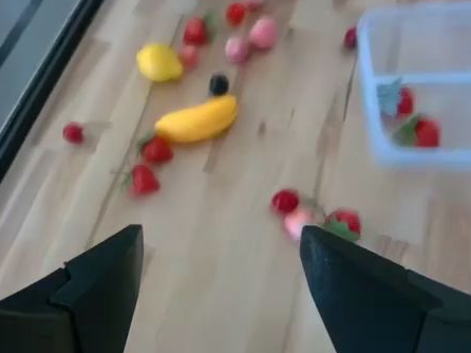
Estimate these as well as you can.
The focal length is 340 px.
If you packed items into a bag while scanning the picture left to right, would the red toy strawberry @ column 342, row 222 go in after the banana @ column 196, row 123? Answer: yes
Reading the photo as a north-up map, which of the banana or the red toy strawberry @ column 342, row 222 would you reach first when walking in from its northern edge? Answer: the banana
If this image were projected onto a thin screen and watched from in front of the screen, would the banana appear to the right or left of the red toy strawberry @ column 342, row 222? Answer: left
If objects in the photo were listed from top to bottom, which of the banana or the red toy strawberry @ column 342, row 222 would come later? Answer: the red toy strawberry
